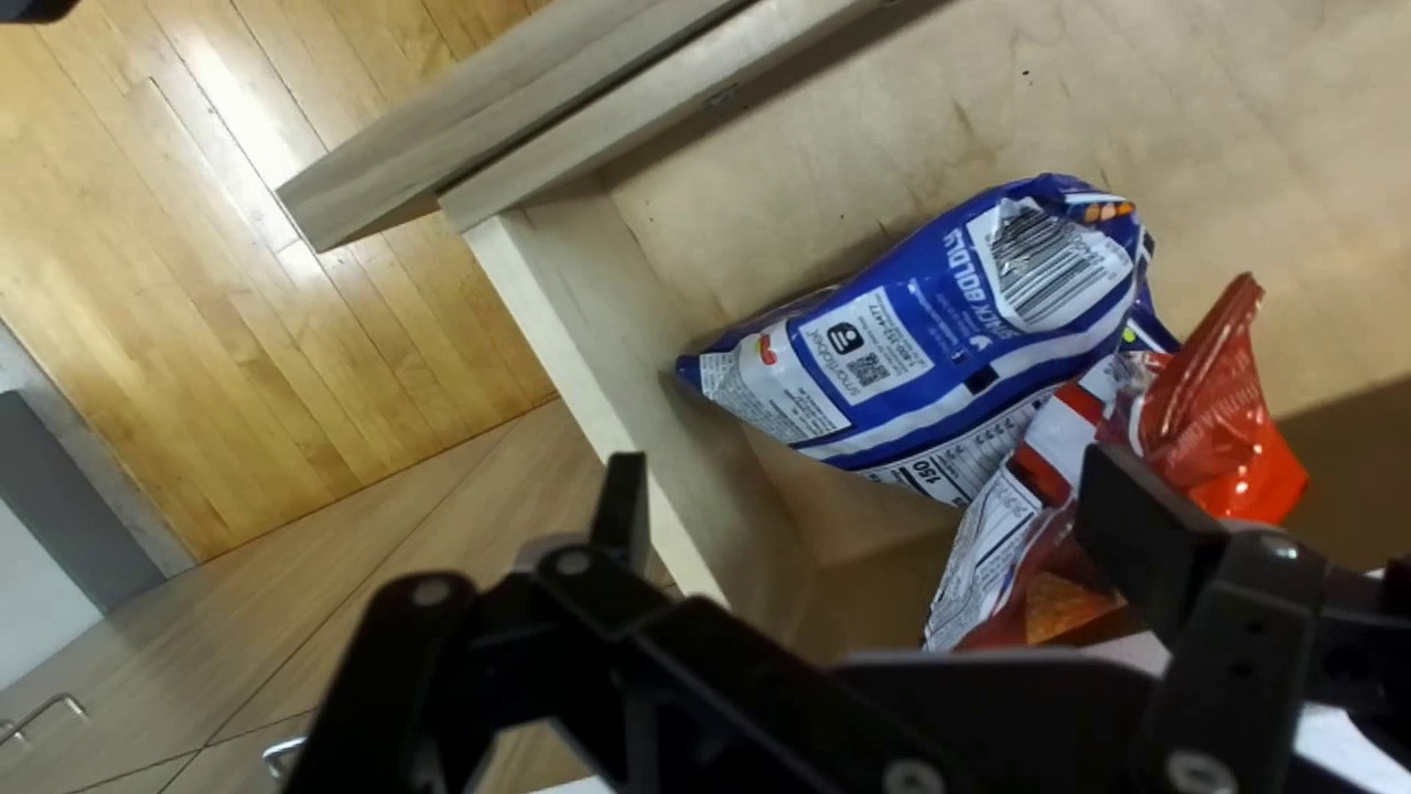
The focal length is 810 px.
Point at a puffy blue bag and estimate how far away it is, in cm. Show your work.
Location: (937, 331)
Edge pixels: (791, 447), (1150, 254)
Size in the image = √((1150 - 791)² + (447 - 254)²) = 408 px
Actual size ≈ 12.0 cm
Depth = focal length · actual size / size in the image = 810 · 12.0 / 408 = 23.8 cm
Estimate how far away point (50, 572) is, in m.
1.315
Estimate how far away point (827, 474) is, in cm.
33.0
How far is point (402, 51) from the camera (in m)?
1.012
